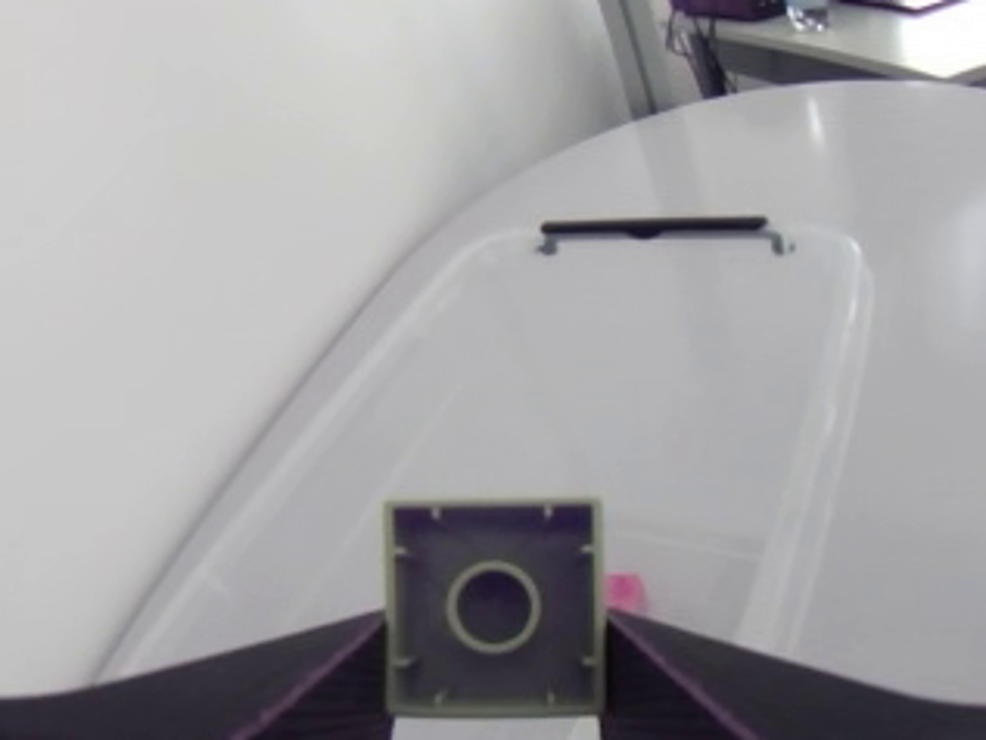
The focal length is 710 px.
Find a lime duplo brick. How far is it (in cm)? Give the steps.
Position in the image: (496, 592)
Endpoints: (387, 609), (601, 609)
Apparent size = 601 - 387 = 214 px
True size ~ 3.2 cm
Depth = focal length * true size / apparent size = 710 * 3.2 / 214 = 10.6 cm
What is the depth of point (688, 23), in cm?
122.4
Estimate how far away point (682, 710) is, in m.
0.07
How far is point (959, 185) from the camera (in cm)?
53.9
